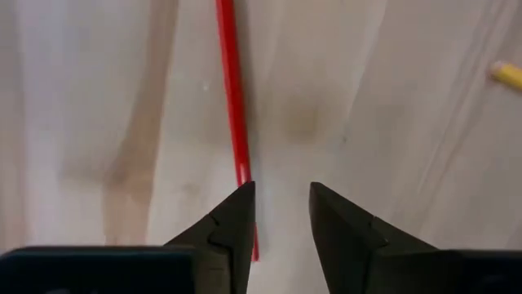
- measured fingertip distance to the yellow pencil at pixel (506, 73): 12.7 centimetres
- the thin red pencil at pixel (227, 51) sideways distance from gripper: left by 2.5 centimetres
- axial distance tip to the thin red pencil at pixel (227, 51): 2.1 centimetres
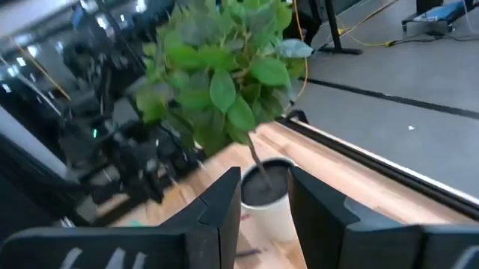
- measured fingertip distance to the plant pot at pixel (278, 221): 36.6 centimetres
